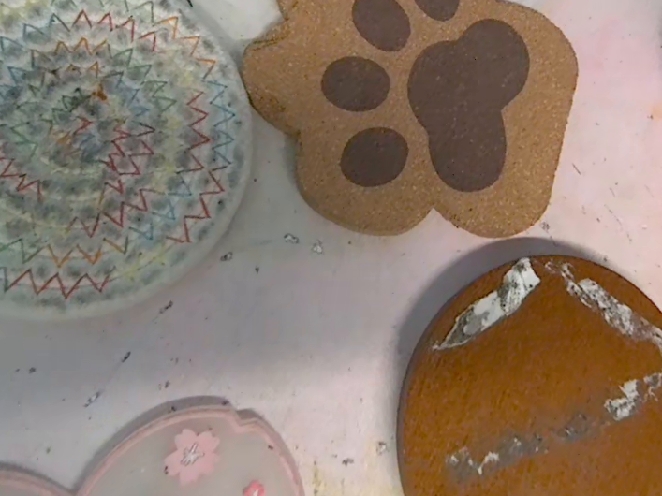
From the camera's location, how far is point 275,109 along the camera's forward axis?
0.726 feet

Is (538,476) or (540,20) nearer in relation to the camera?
(538,476)

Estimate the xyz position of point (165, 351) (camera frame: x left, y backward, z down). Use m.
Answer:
(0.048, -0.211, 0.028)

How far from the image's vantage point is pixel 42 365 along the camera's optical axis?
0.206 m

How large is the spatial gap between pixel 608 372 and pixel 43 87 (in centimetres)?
20.6

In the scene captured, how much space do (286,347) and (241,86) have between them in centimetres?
8.3

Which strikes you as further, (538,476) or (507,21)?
(507,21)

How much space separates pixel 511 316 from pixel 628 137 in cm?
9.1

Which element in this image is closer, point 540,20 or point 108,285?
point 108,285

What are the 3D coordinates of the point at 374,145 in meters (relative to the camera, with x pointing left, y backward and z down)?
(-0.016, -0.221, -0.034)

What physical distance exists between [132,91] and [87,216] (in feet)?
0.131

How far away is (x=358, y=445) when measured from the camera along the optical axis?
0.692ft

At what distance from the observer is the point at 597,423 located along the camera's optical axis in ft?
0.684

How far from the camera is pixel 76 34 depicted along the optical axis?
0.219m

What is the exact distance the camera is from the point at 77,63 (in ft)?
0.714

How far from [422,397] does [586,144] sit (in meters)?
0.113

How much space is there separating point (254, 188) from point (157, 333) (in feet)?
0.167

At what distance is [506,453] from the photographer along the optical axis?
204mm

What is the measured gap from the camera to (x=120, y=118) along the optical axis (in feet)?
0.709

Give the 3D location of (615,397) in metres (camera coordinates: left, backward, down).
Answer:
(-0.099, -0.210, 0.049)

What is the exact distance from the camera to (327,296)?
218 mm
